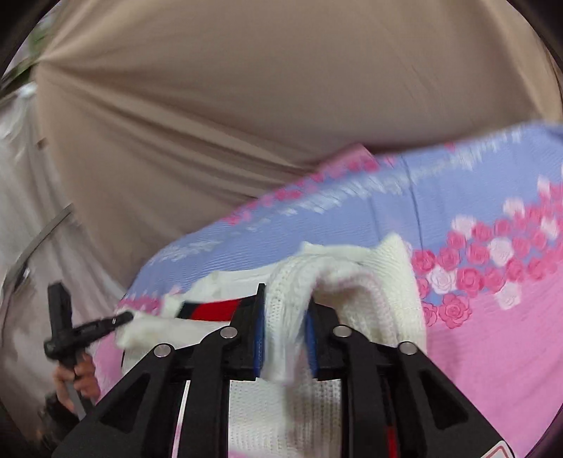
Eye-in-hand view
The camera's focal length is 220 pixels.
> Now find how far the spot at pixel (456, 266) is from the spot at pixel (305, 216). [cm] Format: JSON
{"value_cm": 25.7}
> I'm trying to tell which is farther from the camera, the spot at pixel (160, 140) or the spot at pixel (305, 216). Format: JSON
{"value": "spot at pixel (160, 140)"}
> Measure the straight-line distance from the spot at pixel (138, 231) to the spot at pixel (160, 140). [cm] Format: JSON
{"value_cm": 39.6}
